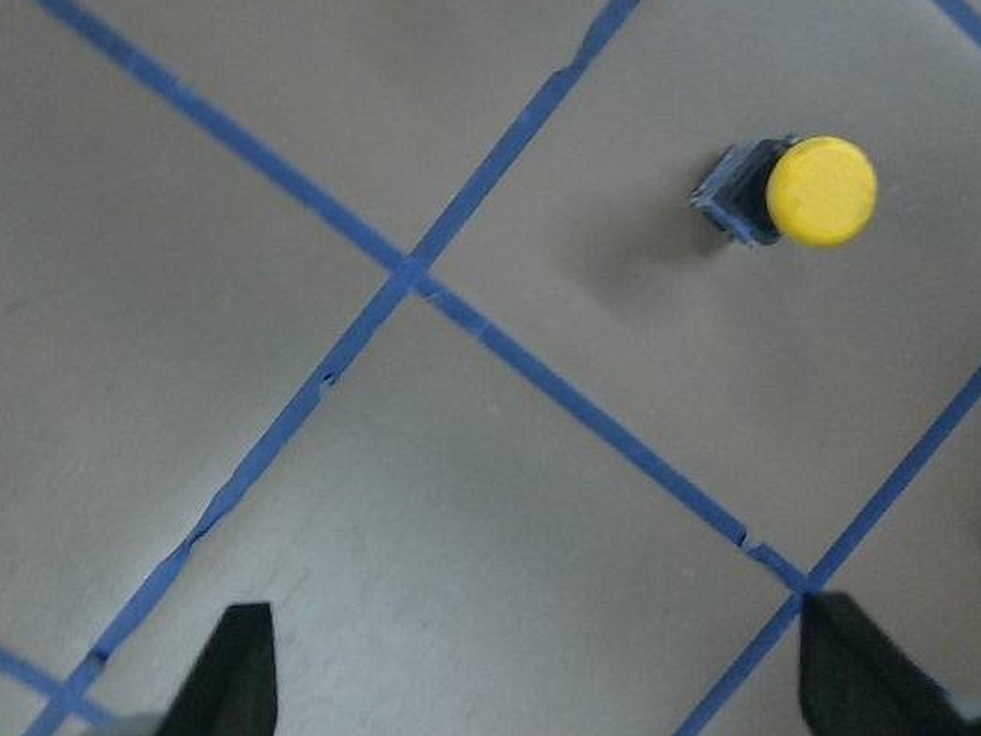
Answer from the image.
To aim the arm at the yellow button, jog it 4 in right and 3 in up.
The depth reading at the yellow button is 12 in.
